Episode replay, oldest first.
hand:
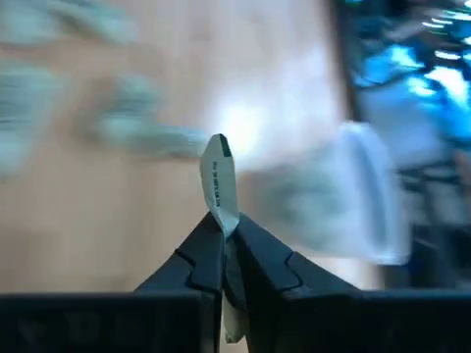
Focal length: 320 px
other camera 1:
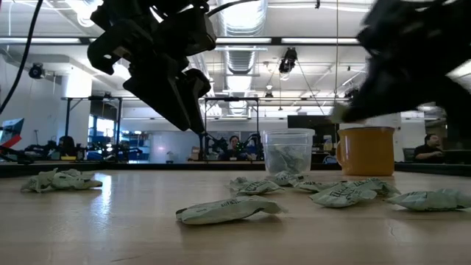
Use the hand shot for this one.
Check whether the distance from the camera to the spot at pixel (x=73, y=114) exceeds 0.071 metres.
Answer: yes
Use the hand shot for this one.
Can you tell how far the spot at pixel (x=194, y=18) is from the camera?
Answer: about 0.271 metres
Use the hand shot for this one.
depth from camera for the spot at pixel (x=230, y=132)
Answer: about 0.270 metres
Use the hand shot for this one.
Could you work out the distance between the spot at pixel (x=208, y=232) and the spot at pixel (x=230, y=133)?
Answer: about 0.190 metres
